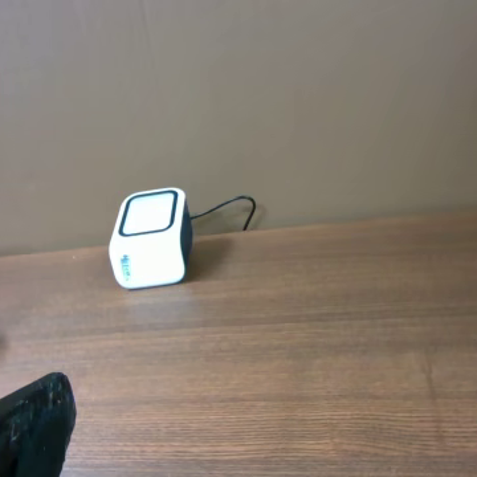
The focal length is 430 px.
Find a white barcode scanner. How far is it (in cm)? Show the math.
Location: (154, 232)
Edge pixels: (110, 243), (191, 233)
Size in the image = √((191 − 110)² + (243 − 233)²) = 82 px
Physical size ≈ 9.8 cm
Distance from the camera = focal length × physical size / size in the image = 430 × 9.8 / 82 = 51.4 cm
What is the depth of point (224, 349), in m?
0.407
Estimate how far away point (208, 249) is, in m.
0.607
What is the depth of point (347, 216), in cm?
63.8
